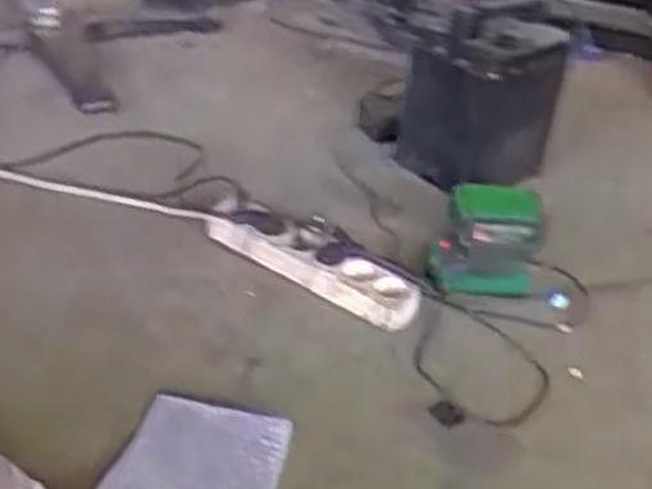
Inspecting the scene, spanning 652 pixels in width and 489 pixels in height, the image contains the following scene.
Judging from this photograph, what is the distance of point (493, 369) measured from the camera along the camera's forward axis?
1.007 m

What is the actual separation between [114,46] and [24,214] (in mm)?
574

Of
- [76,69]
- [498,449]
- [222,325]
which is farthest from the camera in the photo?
[76,69]

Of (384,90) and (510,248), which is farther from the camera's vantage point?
(384,90)

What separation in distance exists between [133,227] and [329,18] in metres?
0.751

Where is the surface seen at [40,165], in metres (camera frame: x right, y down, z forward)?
(-0.397, -0.109, 1.368)

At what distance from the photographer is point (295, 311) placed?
1.100 metres

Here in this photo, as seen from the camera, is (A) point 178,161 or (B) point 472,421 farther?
(A) point 178,161

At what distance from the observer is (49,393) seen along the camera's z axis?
3.132 ft

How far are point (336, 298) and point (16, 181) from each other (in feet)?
1.453

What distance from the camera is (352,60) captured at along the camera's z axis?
1.672 meters

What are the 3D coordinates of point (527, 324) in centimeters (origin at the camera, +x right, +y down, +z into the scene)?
(23.8, 9.5, 112.0)

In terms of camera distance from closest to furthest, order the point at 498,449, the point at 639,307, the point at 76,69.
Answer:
the point at 498,449 → the point at 639,307 → the point at 76,69

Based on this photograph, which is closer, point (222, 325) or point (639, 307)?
point (222, 325)

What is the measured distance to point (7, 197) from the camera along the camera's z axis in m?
1.213

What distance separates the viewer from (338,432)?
938 millimetres

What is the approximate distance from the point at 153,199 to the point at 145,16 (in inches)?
21.65

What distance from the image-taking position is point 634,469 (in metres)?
0.953

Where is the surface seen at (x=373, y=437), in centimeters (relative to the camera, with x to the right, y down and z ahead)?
(4.7, 19.0, 93.9)

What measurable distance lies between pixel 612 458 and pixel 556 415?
79 mm

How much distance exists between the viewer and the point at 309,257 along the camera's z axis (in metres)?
1.125

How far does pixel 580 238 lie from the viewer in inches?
49.37

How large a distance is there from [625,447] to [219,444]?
42.8cm
